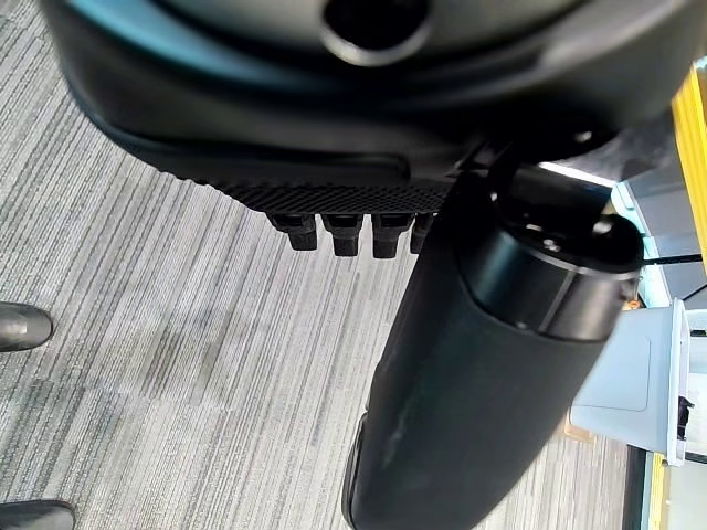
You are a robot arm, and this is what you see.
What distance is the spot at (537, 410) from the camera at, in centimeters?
Somewhere near 6.1 centimeters.

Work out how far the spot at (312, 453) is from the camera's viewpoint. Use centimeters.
I'd estimate 72.6 centimeters.

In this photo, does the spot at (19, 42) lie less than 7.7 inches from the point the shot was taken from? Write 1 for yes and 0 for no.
0

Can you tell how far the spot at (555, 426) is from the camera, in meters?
0.065 meters.

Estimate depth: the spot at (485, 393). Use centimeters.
I'd say 6.0 centimeters.

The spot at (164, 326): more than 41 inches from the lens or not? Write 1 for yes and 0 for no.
0

